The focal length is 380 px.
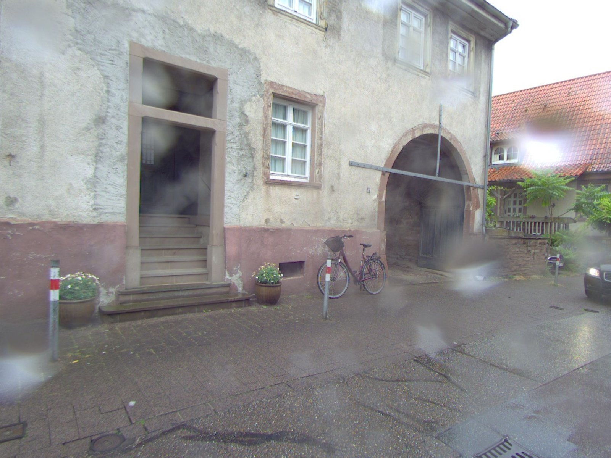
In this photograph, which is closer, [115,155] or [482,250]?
[115,155]

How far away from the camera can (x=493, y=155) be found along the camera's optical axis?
69.6 feet

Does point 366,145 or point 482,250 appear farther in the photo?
point 482,250

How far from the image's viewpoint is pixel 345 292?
24.3ft

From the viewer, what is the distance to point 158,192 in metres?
7.41

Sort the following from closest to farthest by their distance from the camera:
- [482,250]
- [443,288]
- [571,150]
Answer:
[443,288]
[482,250]
[571,150]

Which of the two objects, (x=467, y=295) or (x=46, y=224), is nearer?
(x=46, y=224)

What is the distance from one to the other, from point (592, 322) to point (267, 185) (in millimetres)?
7743

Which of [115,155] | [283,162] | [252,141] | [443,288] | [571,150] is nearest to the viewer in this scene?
[115,155]

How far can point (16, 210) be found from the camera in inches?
180

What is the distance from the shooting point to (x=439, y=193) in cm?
1157

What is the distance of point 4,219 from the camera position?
4.49m

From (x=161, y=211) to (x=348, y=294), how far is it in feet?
12.9

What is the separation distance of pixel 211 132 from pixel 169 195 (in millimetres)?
2047

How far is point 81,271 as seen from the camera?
485 centimetres

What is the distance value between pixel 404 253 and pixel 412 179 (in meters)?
2.38

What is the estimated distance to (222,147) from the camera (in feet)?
20.3

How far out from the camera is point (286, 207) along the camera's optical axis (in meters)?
7.00

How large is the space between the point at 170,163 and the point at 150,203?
861 mm

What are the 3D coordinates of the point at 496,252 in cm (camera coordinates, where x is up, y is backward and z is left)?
(-70, -1156, -589)

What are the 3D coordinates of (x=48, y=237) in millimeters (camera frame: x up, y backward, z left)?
(-99, -4681, 3188)

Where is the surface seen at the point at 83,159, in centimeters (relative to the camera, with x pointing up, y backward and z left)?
(88, -499, 293)

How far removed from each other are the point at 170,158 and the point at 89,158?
2.50m
